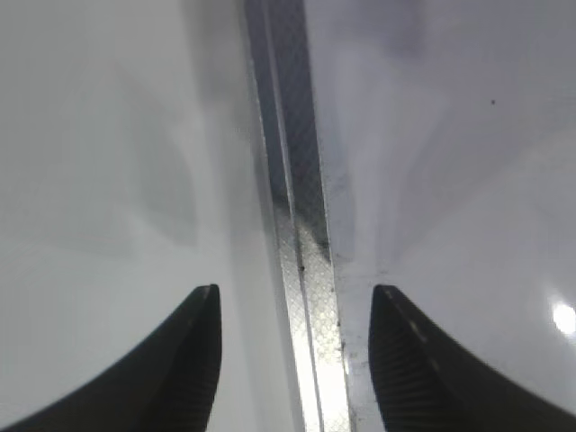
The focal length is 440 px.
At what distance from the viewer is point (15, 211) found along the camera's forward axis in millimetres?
127

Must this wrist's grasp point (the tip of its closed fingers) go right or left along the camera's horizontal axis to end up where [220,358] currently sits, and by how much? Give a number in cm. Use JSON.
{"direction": "left", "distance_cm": 2.1}

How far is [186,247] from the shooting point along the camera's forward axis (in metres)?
0.137

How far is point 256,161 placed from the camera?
0.133m

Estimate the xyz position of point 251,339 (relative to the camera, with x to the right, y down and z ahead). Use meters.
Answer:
(-0.012, 0.046, 0.149)

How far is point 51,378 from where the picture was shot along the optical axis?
0.143 m

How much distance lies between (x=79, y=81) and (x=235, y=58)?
0.139 ft

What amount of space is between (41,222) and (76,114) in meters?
0.033

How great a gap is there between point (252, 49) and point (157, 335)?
7.8 cm

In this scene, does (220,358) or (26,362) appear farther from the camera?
(26,362)

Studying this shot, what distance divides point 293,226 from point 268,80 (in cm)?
4.5

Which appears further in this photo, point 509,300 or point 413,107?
point 509,300

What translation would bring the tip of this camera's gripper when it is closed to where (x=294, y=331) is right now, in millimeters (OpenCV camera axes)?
(-1, 8, 29)

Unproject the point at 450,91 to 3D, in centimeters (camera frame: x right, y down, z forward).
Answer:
(4.8, -3.3, 13.3)

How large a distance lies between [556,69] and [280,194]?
9.2 centimetres

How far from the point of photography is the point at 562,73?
0.136m

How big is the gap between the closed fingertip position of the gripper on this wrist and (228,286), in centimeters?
3.3

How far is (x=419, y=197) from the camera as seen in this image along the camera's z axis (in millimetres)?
141

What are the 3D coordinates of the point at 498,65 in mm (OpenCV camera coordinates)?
(62, -41, 133)

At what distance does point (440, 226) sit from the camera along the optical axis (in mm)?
145

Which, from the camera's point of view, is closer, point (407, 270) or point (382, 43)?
point (382, 43)

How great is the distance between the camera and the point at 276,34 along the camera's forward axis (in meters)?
0.123

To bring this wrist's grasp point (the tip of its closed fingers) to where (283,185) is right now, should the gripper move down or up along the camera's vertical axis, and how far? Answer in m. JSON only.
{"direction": "up", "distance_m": 0.040}

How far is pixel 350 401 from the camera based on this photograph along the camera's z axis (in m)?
0.159

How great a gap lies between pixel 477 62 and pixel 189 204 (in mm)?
95
